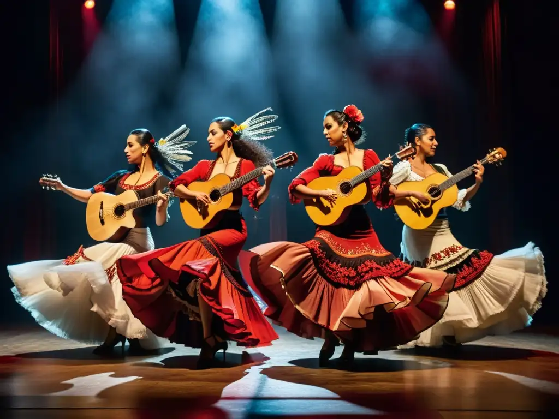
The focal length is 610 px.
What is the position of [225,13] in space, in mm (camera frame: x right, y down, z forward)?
(-555, -2001, 6207)

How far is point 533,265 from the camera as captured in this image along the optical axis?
4168 millimetres

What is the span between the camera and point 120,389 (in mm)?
3061

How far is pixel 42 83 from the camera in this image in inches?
244

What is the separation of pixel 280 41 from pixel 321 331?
3451 millimetres

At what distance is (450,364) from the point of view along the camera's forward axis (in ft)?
12.4

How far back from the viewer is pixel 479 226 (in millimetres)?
6004

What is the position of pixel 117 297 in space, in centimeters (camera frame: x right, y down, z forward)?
(-112, 60, 419)

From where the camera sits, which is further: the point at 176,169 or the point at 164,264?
the point at 176,169

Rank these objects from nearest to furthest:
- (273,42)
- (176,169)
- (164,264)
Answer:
(164,264) → (176,169) → (273,42)

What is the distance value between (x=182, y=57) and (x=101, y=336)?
3128 millimetres

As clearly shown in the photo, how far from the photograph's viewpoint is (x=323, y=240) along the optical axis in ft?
12.2

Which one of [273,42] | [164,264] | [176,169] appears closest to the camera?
[164,264]

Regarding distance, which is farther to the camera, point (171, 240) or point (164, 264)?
point (171, 240)

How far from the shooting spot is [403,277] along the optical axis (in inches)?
139

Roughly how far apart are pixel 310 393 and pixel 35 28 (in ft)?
16.2

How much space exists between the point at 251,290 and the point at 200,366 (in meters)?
0.60

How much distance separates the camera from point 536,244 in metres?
5.94

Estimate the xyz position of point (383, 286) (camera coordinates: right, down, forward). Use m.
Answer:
(0.59, 0.44, 3.47)

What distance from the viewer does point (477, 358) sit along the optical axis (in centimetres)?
401

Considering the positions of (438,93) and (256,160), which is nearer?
(256,160)

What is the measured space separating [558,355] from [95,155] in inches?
184

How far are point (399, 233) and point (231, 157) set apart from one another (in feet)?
8.72
